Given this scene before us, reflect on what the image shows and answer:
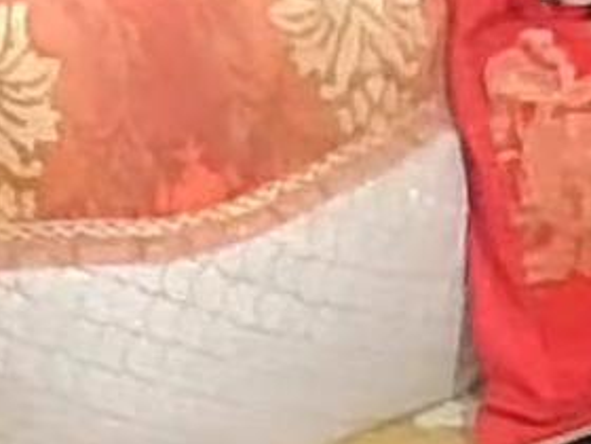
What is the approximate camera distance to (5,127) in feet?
4.798

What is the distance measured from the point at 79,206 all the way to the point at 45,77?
119 mm

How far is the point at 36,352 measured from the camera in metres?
1.524

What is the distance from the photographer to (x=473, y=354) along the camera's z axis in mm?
1703

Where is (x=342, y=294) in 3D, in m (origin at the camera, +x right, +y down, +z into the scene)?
(0.045, 0.069, 1.617)

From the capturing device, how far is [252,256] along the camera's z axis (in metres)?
1.556

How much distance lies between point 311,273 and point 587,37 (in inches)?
14.86

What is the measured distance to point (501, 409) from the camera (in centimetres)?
165.6

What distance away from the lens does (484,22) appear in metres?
1.656

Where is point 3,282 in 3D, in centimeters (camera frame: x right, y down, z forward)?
(-26.3, 5.4, 149.9)

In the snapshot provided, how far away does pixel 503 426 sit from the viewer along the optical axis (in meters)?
1.653

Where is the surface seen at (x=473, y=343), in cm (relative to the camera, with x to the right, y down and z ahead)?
(17.4, 11.9, 167.6)

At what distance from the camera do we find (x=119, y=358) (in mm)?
1536

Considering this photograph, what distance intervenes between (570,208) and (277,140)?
0.305 m

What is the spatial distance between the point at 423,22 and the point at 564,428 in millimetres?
416

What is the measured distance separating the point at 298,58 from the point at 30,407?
1.332ft

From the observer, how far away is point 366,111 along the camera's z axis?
5.228ft

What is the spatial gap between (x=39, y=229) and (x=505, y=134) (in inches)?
18.46
